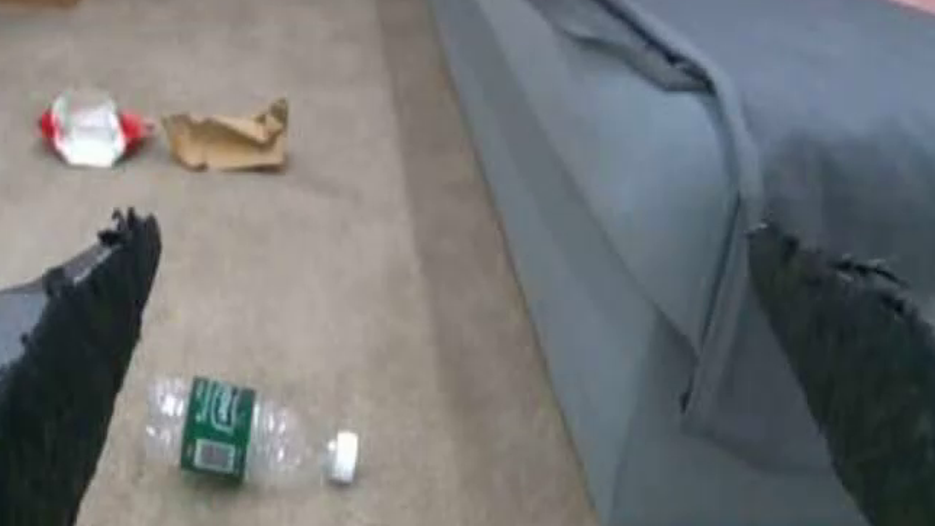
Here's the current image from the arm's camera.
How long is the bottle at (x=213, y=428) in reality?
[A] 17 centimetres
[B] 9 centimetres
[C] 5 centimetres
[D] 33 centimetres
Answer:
[A] 17 centimetres
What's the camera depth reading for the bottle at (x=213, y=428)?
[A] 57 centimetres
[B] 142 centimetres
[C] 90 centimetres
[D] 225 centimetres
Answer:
[A] 57 centimetres
